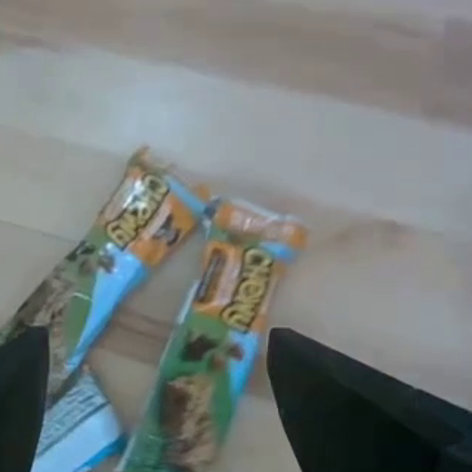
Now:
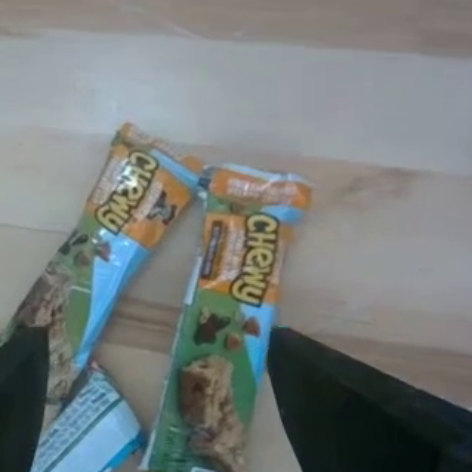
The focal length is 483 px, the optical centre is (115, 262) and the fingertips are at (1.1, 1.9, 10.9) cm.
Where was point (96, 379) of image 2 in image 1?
[86, 382]
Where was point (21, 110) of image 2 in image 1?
[46, 120]
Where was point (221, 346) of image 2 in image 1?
[205, 365]
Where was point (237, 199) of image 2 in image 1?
[238, 231]
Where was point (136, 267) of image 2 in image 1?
[137, 282]
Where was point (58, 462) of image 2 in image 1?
[42, 454]
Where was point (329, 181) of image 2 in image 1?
[324, 225]
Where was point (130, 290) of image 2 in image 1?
[128, 303]
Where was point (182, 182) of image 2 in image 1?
[189, 209]
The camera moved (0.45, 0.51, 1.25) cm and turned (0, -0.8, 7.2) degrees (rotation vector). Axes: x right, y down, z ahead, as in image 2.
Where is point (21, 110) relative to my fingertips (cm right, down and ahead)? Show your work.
Match in image 1: (46, 120)
Lens distortion: small
Corrected for the turn = (46, 120) rotated by (0, 0.8, -7.2) degrees = (36, 130)
Parallax in y = 130 - 110 = 20 px
Pixels from centre = 130 - 262 = -132 px
Depth = (focal length * move down - pixels from centre * move ahead) / parallax = (483 * 0.51 - (-132) * 1.25) / 20 = (246.33 - (-165)) / 20 = 411.33 / 20 = 20.6 cm
Right of the camera = (x - centre x) * depth / focal length = (21 - 115) * 20.6 / 483 = -4.0 cm
Down from the camera = (y - centre y) * depth / focal length = (110 - 262) * 20.6 / 483 = -6.5 cm
From the fingertips = (right, down, depth) - fingertips = (-4.0, -6.5, 20.6) - (1.1, 1.9, 10.9) = (-5.1, -8.4, 9.7) cm
Between the fingers? no
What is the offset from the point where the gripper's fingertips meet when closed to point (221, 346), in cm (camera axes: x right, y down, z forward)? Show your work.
Match in image 1: (205, 365)
Lens distortion: small
Corrected for the turn = (205, 365) rotated by (0, 0.8, -7.2) degrees = (224, 353)
Parallax in y = 353 - 346 = 7 px, too small to triangulate
Estimated depth: about 18.2 cm
Right of the camera = (x - centre x) * depth / focal length = (221 - 115) * 18.2 / 483 = 4.0 cm
Down from the camera = (y - centre y) * depth / focal length = (346 - 262) * 18.2 / 483 = 3.2 cm
From the fingertips = (right, down, depth) - fingertips = (4.0, 3.2, 18.2) - (1.1, 1.9, 10.9) = (2.9, 1.3, 7.3) cm
Between the fingers? no
